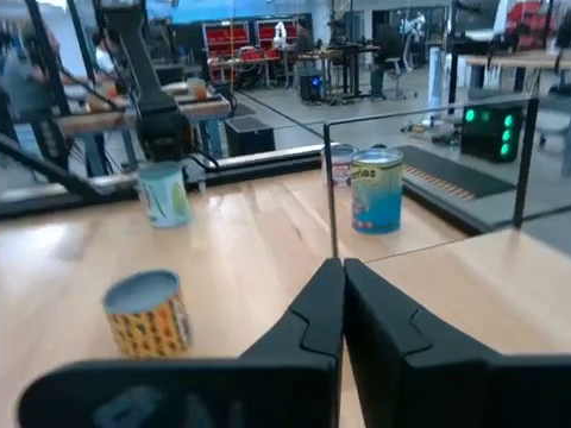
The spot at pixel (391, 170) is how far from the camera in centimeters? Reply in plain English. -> Somewhere near 47 cm.
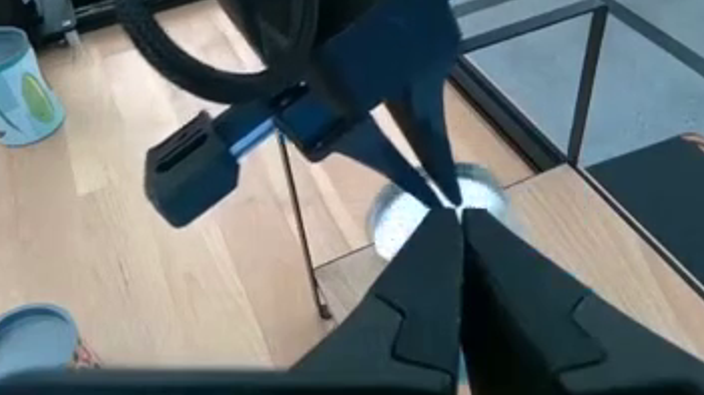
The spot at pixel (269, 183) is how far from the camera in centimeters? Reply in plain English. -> Somewhere near 53 cm.
